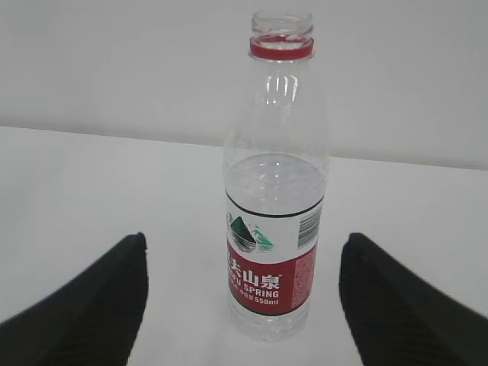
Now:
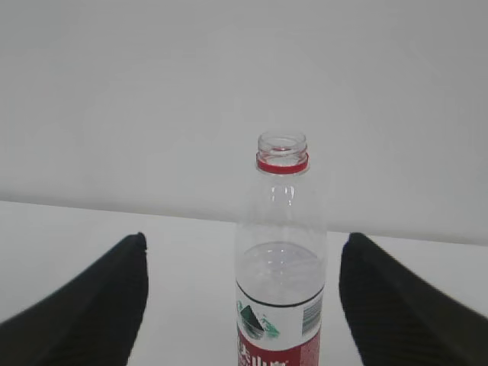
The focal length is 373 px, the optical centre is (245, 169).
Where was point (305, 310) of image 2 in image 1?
[301, 221]
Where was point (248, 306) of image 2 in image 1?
[239, 218]
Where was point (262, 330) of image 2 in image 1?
[254, 242]
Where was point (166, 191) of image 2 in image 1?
[153, 112]
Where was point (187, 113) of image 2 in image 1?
[173, 21]
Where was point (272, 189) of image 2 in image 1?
[269, 79]
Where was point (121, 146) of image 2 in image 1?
[102, 61]
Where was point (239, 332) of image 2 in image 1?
[229, 246]
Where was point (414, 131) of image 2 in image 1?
[426, 43]
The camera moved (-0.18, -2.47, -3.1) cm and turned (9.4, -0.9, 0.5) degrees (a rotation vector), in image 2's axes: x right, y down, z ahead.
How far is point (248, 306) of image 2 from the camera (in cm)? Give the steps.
In image 1: (239, 218)
Lens distortion: small
With the camera's turn undone = (239, 218) rotated by (-9.4, 0.9, -0.5) degrees = (245, 282)
Disparity in y = 282 - 306 = -24 px
Pixels from centre = 282 - 169 = 113 px
Depth = (focal length * move down - pixels from centre * move ahead) / disparity = (373 * (-2.47) - 113 * (-3.1)) / (-24) = (-921.31 - (-350.3)) / (-24) = -571.01 / (-24) = 23.8 cm
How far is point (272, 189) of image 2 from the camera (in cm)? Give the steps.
In image 1: (269, 79)
Lens distortion: small
With the camera's turn undone = (269, 79) rotated by (-9.4, 0.9, -0.5) degrees = (274, 142)
Disparity in y = 142 - 189 = -47 px
Pixels from centre = 142 - 169 = -27 px
Depth = (focal length * move down - pixels from centre * move ahead) / disparity = (373 * (-2.47) - (-27) * (-3.1)) / (-47) = (-921.31 - 83.7) / (-47) = -1005.01 / (-47) = 21.4 cm
